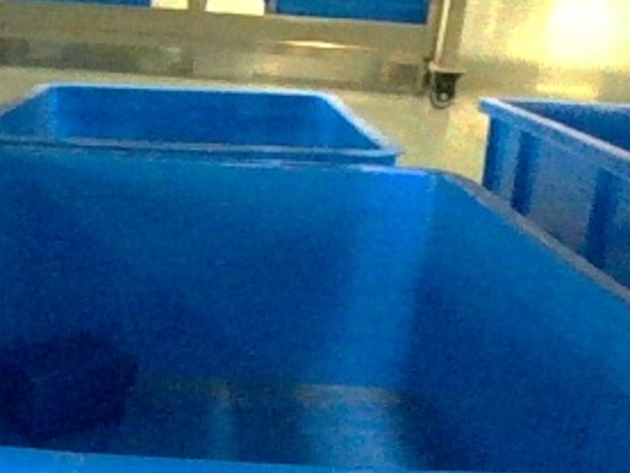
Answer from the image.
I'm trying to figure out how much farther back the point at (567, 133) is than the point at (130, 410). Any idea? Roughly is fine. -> 25 centimetres
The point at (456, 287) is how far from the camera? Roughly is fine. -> 56 centimetres
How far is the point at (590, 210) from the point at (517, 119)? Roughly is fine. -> 20 centimetres
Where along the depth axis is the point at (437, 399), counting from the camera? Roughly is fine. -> 57 centimetres
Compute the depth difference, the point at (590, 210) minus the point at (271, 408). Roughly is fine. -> 17 centimetres
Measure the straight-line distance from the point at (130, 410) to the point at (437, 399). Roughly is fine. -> 19 centimetres
